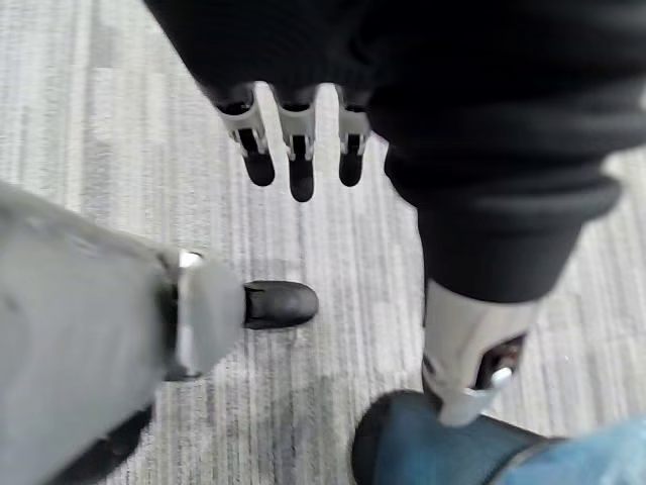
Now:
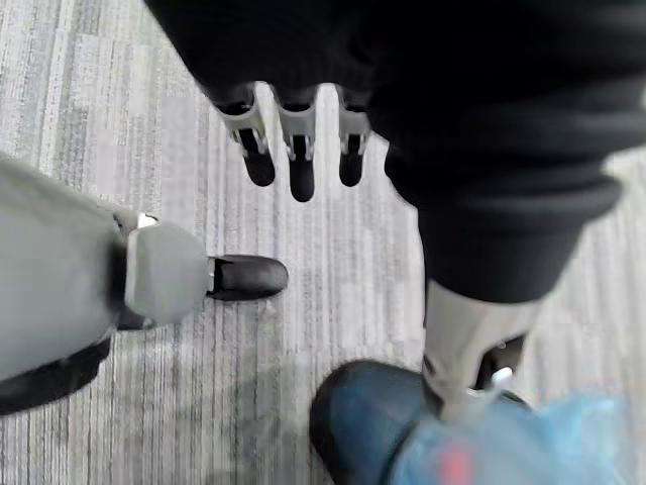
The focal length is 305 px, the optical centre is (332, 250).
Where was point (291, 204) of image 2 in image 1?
[315, 222]
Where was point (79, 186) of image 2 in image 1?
[105, 220]
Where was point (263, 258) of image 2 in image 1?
[293, 283]
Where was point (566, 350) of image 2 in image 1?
[622, 359]
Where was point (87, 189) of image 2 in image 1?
[114, 222]
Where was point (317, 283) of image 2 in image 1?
[348, 304]
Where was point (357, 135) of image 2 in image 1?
on the gripper
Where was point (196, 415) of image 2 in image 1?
[233, 452]
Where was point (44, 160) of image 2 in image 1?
[71, 196]
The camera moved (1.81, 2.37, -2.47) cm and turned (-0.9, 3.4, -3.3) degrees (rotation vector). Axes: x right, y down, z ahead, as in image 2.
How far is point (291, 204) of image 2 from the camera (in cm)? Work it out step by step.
Same point in image 1: (315, 222)
Lens distortion: small
With the camera's turn undone = (315, 222) rotated by (0.9, -3.4, 3.3) degrees = (299, 216)
Disparity in y = 216 − 204 = 12 px
Pixels from centre = 216 − 250 = -34 px
Depth = (focal length × move down − pixels from centre × move ahead) / disparity = (305 × 2.37 − (-34) × (-2.47)) / 12 = (722.85 − 83.98) / 12 = 638.87 / 12 = 53.2 cm
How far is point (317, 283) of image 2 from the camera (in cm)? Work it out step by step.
Same point in image 1: (348, 304)
Lens distortion: small
With the camera's turn undone = (348, 304) rotated by (0.9, -3.4, 3.3) degrees = (327, 299)
Disparity in y = 299 − 283 = 16 px
Pixels from centre = 299 − 250 = 49 px
Depth = (focal length × move down − pixels from centre × move ahead) / disparity = (305 × 2.37 − 49 × (-2.47)) / 16 = (722.85 − (-121.03)) / 16 = 843.88 / 16 = 52.7 cm
